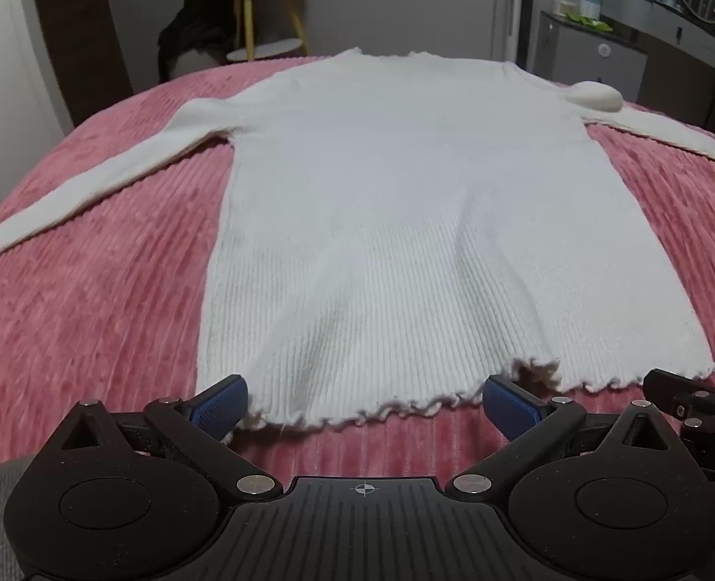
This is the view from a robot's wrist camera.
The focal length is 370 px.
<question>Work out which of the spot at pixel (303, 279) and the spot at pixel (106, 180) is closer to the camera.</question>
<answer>spot at pixel (303, 279)</answer>
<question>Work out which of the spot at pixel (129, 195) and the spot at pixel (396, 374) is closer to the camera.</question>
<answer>spot at pixel (396, 374)</answer>
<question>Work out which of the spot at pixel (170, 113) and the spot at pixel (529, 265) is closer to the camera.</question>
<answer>spot at pixel (529, 265)</answer>
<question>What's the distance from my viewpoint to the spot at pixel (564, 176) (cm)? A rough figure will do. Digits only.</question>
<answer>28</answer>
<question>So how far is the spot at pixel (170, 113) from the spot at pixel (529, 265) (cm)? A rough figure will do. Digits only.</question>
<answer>53</answer>
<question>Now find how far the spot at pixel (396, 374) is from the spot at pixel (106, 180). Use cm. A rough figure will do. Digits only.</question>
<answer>35</answer>
